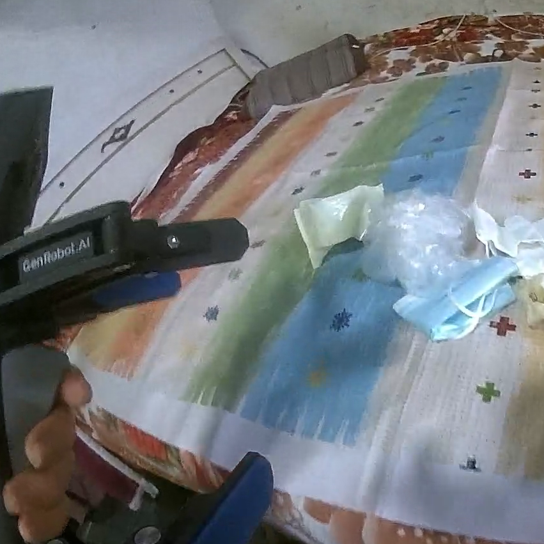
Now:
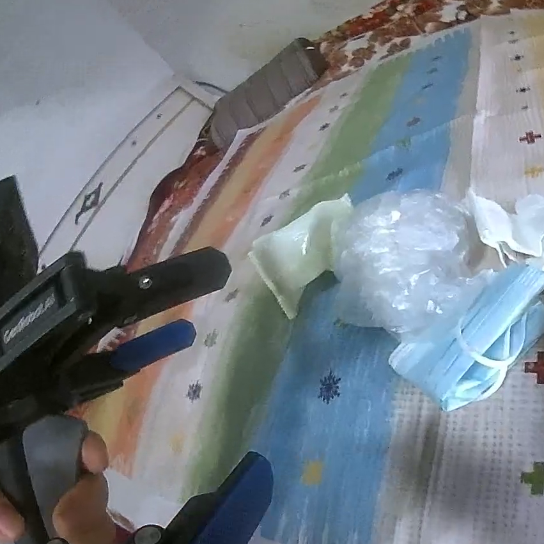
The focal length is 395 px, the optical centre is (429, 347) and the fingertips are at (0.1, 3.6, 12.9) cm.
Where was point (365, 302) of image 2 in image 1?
[388, 259]
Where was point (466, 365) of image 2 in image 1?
[450, 313]
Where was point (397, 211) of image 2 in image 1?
[422, 203]
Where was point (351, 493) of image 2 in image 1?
[348, 393]
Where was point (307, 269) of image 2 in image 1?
[339, 232]
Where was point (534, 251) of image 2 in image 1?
[511, 252]
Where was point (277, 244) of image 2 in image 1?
[320, 208]
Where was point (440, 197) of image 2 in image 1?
[452, 202]
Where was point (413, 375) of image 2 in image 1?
[410, 317]
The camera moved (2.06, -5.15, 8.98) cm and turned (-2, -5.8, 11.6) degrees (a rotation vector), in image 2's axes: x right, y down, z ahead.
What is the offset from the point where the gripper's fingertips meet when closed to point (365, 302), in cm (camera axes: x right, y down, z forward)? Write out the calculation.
Same point in image 1: (388, 259)
Lens distortion: small
Corrected for the turn = (388, 259) rotated by (2, 5.8, -11.6) degrees = (409, 251)
Disparity in y = 251 − 302 = -51 px
Pixels from centre = 251 − 347 = -96 px
Depth = (focal length × move down − pixels from centre × move ahead) / disparity = (395 × (-5.15) − (-96) × 8.98) / (-51) = (-2034.25 − (-862.08)) / (-51) = -1172.17 / (-51) = 23.0 cm
Right of the camera = (x − centre x) × depth / focal length = (365 − 429) × 23.0 / 395 = -3.7 cm
Down from the camera = (y − centre y) × depth / focal length = (302 − 347) × 23.0 / 395 = -2.6 cm
From the fingertips = (right, down, depth) − fingertips = (-3.7, -2.6, 23.0) − (0.1, 3.6, 12.9) = (-3.8, -6.2, 10.1) cm
Between the fingers? no
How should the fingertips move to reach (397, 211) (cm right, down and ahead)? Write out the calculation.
Same point in image 1: (422, 203)
Lens distortion: small
Corrected for the turn = (422, 203) rotated by (2, 5.8, -11.6) degrees = (431, 188)
Disparity in x = 431 − 397 = 34 px
Pixels from centre = 431 − 429 = 2 px
Depth = (focal length × move right − pixels from centre × move ahead) / disparity = (395 × 2.06 − 2 × 8.98) / 34 = (813.7 − 17.96) / 34 = 795.74 / 34 = 23.4 cm
Right of the camera ≈ -1.9 cm
Down from the camera ≈ -8.5 cm
From the fingertips = (right, down, depth) − fingertips = (-1.9, -8.5, 23.4) − (0.1, 3.6, 12.9) = (-2.0, -12.1, 10.5) cm
Between the fingers? no
